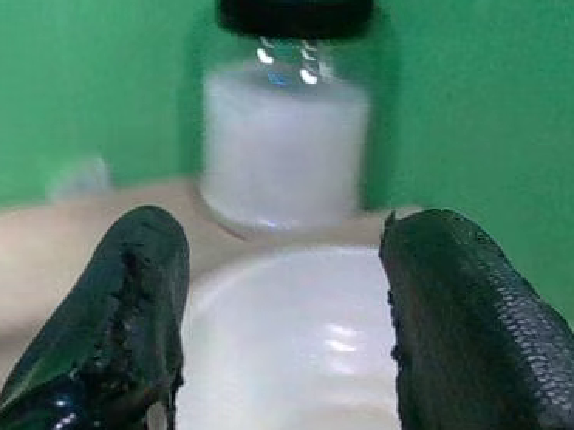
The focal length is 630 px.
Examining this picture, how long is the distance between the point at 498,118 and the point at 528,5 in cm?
5.9

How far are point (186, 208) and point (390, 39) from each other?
17.2cm

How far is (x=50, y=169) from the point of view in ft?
1.35

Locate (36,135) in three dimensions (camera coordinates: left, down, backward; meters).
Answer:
(0.165, -0.052, -0.397)

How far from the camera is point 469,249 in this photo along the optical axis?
80 millimetres

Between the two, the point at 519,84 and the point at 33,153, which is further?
the point at 33,153

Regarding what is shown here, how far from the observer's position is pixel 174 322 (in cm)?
8.2

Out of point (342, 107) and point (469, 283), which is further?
point (342, 107)

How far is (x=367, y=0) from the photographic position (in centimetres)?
34.7

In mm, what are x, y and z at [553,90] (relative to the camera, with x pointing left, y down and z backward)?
(-128, -61, -309)

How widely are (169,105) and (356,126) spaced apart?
0.447 ft

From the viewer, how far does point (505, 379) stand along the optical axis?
2.51 inches

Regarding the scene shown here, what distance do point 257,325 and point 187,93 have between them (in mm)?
222

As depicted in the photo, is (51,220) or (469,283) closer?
(469,283)

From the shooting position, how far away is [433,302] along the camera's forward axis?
7.8cm

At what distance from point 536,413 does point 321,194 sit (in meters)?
0.32

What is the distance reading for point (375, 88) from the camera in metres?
0.39

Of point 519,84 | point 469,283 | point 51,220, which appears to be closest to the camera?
point 469,283

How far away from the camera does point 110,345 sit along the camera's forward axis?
2.53 inches

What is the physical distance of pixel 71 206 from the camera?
414mm

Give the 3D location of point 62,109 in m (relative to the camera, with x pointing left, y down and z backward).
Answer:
(0.147, -0.070, -0.397)

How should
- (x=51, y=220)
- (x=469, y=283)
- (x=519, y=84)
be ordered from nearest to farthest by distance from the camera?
1. (x=469, y=283)
2. (x=519, y=84)
3. (x=51, y=220)
